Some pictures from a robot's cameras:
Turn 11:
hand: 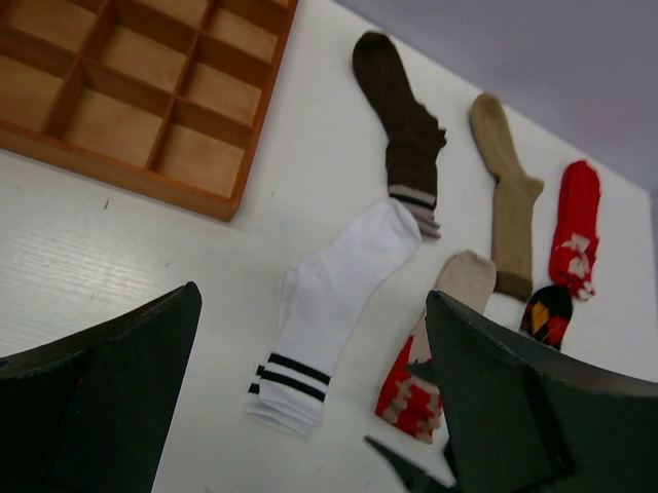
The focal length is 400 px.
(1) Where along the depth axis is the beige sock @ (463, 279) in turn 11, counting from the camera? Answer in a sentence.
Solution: It's roughly 52.9 cm from the lens.
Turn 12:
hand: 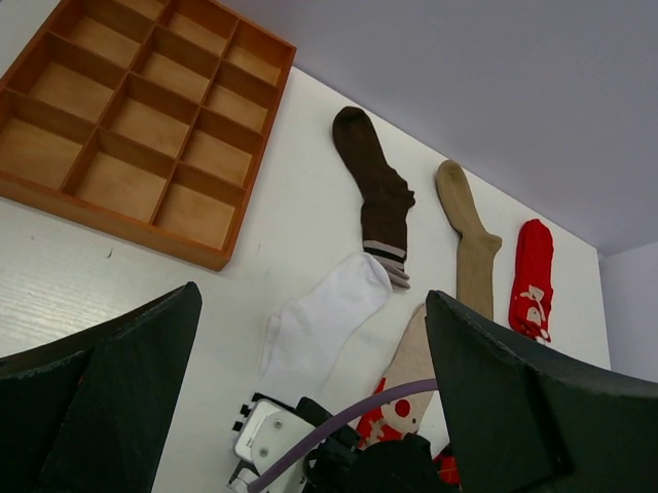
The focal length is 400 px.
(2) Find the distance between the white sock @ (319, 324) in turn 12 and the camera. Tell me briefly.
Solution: Somewhere near 50.6 cm.
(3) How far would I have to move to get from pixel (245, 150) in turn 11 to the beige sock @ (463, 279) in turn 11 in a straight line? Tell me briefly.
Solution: approx 32.0 cm
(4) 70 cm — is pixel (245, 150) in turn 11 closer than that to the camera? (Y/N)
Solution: Y.
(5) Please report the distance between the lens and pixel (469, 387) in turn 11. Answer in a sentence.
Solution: Pixel (469, 387) in turn 11 sits about 10.4 cm away.
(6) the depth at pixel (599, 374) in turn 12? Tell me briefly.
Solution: Estimated at 7.6 cm.
